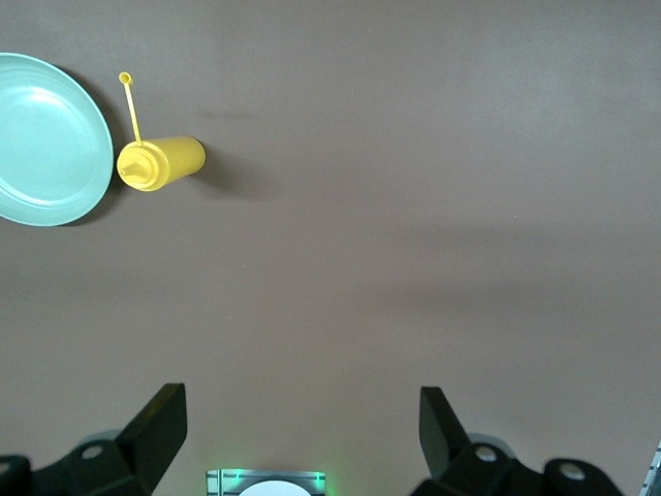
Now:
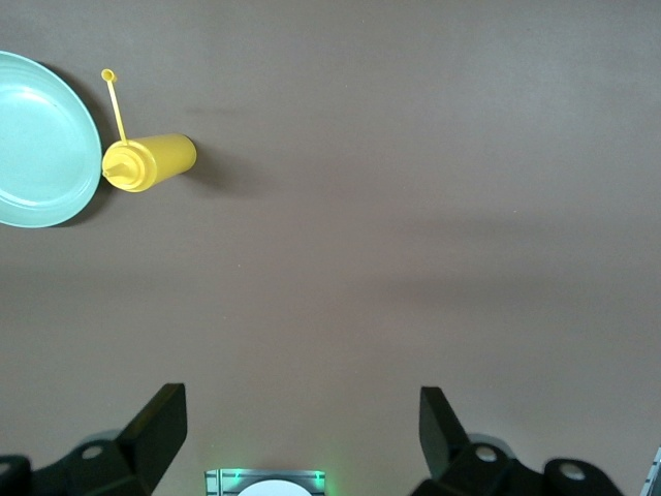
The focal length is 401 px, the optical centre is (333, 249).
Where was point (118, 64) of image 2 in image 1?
[131, 68]
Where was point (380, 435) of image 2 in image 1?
[380, 437]
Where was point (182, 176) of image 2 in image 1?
[190, 177]
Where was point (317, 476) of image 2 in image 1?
[317, 478]
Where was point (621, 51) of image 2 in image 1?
[618, 62]
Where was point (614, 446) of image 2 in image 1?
[611, 451]
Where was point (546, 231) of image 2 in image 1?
[546, 236]
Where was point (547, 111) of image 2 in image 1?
[547, 119]
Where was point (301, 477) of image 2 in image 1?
[301, 478]
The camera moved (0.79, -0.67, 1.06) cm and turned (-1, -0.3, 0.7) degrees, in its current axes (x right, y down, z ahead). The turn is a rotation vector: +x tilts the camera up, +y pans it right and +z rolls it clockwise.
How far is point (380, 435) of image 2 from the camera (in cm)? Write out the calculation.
In image 1: (380, 437)
Lens distortion: small
With the camera's turn undone = (380, 437) rotated by (1, 0.3, -0.7) degrees = (384, 428)
Disparity in y = 428 - 435 = -7 px, too small to triangulate
Depth ≈ 64.8 cm
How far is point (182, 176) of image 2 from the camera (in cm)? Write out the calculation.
In image 1: (190, 177)
Lens distortion: small
With the camera's turn undone = (190, 177) rotated by (1, 0.3, -0.7) degrees = (191, 172)
Disparity in x = 191 - 182 = 9 px, too small to triangulate
Depth ≈ 50.5 cm
